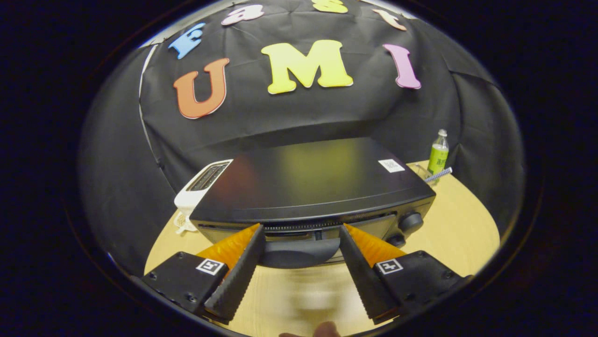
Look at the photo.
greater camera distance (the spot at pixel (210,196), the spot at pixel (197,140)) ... spot at pixel (197,140)
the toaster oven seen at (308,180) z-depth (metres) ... 0.196
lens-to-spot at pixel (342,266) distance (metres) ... 0.238
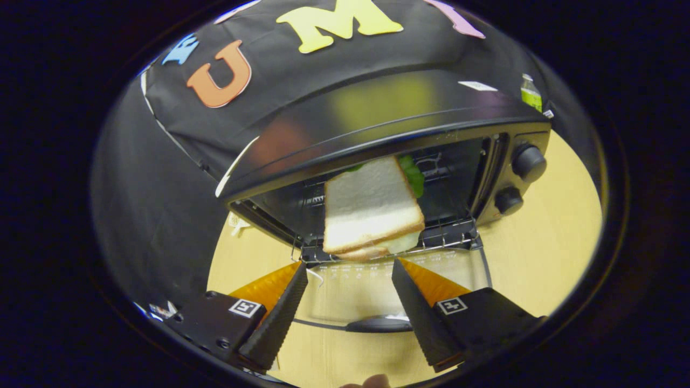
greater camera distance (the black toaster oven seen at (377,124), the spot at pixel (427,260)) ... spot at pixel (427,260)
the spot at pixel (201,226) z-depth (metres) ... 0.652
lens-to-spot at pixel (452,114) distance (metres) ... 0.090
